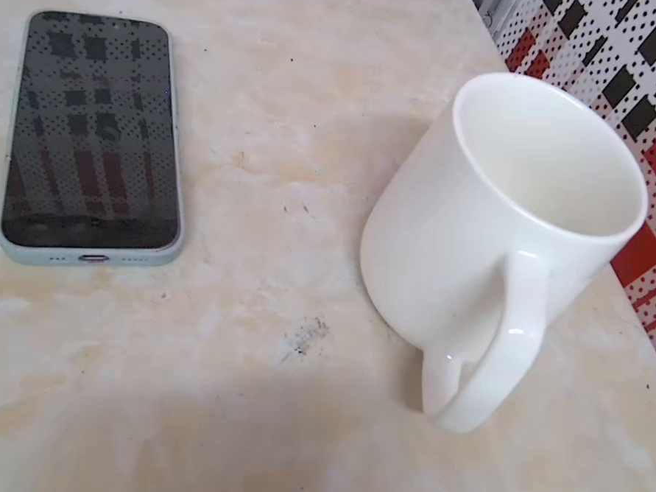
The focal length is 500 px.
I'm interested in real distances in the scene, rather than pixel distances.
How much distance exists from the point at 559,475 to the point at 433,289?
10.2cm

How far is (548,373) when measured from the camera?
24.7cm

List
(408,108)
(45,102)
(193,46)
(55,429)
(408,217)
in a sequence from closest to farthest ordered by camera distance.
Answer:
(55,429), (408,217), (45,102), (193,46), (408,108)

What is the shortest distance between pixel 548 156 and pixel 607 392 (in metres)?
0.12

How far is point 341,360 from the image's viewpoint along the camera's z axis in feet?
0.71

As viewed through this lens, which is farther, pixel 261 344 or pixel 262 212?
pixel 262 212

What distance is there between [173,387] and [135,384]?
14mm

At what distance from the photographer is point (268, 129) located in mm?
285

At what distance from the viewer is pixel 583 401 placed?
0.800ft

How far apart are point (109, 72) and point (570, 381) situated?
0.899 feet

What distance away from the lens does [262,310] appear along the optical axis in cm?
21.8

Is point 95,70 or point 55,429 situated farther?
point 95,70

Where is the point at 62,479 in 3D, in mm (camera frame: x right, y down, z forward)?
(-91, 75, 156)

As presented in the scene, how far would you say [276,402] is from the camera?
19.6 centimetres

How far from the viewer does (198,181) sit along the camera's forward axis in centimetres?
24.9

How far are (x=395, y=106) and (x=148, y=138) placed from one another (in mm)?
164

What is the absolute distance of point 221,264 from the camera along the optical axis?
225 mm

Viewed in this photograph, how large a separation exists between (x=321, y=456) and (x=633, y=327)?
0.20 meters

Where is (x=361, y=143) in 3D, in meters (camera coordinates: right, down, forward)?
(0.019, -0.055, 0.303)

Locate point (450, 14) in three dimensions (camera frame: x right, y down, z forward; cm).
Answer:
(9.6, -17.0, 42.5)

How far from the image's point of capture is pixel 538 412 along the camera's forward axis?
23.2cm

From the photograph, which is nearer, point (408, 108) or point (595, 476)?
point (595, 476)

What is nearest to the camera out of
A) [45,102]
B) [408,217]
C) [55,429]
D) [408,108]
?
[55,429]
